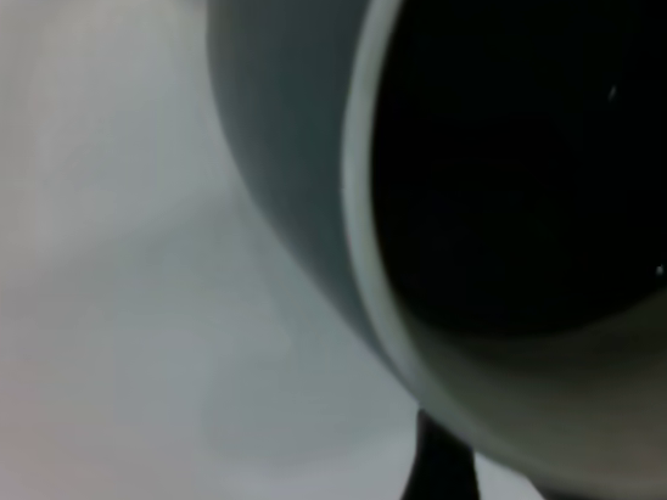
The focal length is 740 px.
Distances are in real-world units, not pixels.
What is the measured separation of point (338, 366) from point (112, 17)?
0.330 ft

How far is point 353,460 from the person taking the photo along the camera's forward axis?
209mm

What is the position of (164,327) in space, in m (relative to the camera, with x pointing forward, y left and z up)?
(0.179, 0.041, -0.019)

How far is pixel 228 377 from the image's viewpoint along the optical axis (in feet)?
0.619

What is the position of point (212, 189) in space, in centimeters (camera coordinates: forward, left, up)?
(16.8, 2.7, 1.4)

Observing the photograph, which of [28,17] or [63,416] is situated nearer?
[28,17]

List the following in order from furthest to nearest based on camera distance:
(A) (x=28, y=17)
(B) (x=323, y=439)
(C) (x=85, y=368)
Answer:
(B) (x=323, y=439), (C) (x=85, y=368), (A) (x=28, y=17)

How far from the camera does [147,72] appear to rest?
0.507 ft

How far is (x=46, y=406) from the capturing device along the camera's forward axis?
18.0cm

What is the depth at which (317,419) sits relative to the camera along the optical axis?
0.657ft

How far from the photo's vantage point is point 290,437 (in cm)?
20.1

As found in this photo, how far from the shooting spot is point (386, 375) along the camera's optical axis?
200 mm

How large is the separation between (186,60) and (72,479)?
0.110m

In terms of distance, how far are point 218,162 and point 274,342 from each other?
5.0 centimetres

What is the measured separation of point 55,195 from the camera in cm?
16.0

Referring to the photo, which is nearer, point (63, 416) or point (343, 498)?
point (63, 416)

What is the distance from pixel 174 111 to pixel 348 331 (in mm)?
71

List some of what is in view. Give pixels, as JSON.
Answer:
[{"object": "cup", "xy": [290, 151]}]
